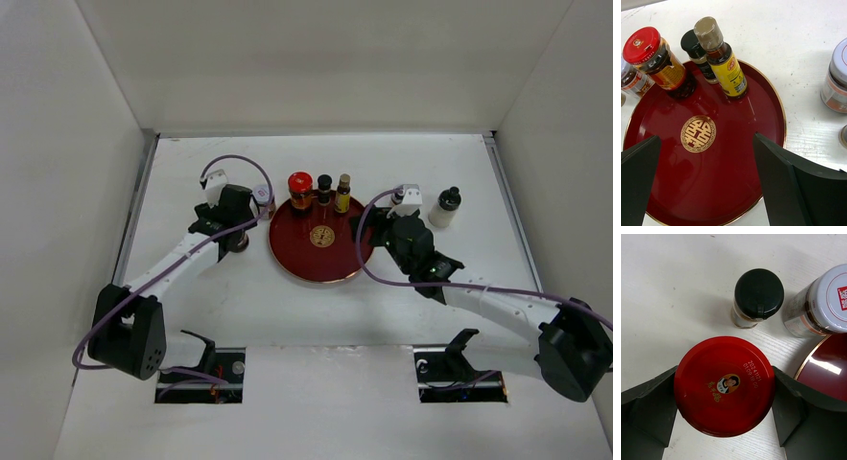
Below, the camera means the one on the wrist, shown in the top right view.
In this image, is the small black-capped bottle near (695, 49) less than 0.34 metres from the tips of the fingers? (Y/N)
Y.

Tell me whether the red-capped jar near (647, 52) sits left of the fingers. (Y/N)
Y.

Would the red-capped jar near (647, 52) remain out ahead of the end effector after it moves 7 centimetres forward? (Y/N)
Y.

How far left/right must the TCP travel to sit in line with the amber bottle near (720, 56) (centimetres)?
For the amber bottle near (720, 56): 1.7 centimetres right.

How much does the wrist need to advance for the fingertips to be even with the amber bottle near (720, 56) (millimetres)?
The amber bottle near (720, 56) is 130 millimetres ahead.

